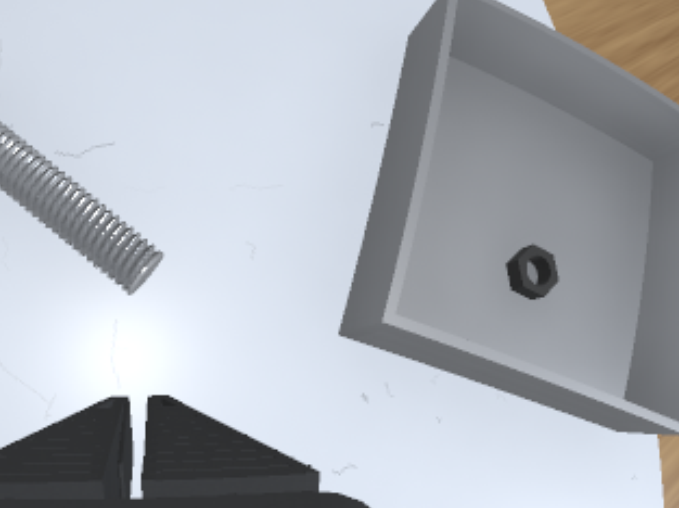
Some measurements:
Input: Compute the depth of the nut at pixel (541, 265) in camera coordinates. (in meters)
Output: 0.229 metres.
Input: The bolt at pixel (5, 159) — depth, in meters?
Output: 0.164 metres.
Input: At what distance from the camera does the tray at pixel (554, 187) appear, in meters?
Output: 0.243 metres.
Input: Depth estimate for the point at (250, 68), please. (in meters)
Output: 0.219 metres.
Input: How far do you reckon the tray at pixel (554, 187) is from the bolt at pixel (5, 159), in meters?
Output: 0.191 metres.
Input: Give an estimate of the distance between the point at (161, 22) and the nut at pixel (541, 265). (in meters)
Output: 0.157 metres.
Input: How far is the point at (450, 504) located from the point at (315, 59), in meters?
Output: 0.160 metres.
